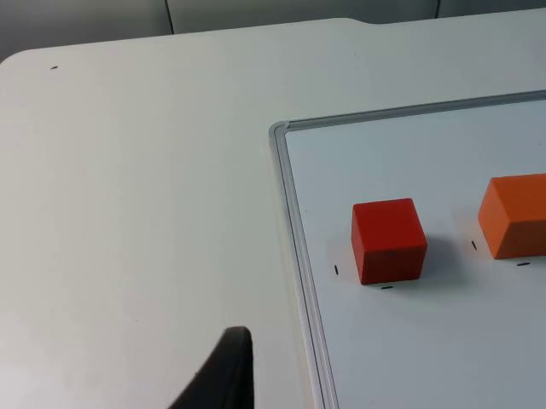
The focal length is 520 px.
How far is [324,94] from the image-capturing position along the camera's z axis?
24.91 inches

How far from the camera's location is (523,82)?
0.625m

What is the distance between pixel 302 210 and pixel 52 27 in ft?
1.716

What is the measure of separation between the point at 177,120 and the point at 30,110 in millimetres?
186

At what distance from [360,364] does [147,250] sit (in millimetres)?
219

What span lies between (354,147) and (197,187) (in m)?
0.172

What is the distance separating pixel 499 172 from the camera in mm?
521

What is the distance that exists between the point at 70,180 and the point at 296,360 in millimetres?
314

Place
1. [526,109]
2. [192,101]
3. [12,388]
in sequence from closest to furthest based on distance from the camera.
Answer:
[12,388] < [526,109] < [192,101]

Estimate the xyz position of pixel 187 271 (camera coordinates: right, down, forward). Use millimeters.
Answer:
(-79, 51, 469)

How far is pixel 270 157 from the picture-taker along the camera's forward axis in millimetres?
563

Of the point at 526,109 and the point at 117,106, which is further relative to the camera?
the point at 117,106

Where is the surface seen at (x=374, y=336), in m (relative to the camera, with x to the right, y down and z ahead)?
(0.077, 0.097, 0.412)

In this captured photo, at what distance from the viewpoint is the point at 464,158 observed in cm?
53.7

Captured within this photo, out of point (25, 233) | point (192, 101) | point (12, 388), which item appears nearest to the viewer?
point (12, 388)

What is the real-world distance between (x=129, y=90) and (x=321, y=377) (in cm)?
44.3

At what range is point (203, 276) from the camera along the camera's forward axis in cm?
46.4

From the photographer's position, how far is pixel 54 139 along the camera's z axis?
60.4 cm

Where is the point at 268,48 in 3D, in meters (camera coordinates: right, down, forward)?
(-0.010, -0.225, 0.710)

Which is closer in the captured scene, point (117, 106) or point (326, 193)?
point (326, 193)

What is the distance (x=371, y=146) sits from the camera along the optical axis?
1.829 ft

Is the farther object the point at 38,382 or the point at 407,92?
the point at 407,92

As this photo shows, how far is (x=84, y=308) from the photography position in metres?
0.449
